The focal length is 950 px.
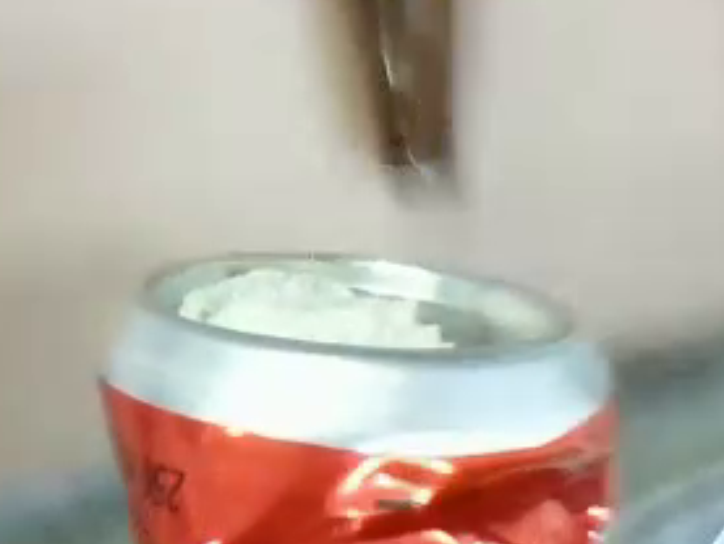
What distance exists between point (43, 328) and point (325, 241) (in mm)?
102

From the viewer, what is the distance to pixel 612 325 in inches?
15.59

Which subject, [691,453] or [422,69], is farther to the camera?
[691,453]

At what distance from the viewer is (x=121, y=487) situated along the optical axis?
1.050 ft

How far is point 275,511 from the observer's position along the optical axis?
0.093 meters

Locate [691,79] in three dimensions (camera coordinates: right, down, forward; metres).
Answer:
(0.137, -0.082, 0.375)

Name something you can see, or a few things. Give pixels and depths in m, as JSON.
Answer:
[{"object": "crushed red can", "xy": [359, 540], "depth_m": 0.093}]

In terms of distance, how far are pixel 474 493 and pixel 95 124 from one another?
23.0cm

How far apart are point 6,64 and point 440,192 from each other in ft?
0.519

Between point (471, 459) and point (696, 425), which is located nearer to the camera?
point (471, 459)

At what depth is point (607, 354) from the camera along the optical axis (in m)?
0.399

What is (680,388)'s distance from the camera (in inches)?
14.70

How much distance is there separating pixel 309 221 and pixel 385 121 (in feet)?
0.158

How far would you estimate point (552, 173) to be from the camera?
36.2 cm

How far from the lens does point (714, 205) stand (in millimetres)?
400

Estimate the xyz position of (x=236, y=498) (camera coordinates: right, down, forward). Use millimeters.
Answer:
(-13, 23, 94)

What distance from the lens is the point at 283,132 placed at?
0.317 m
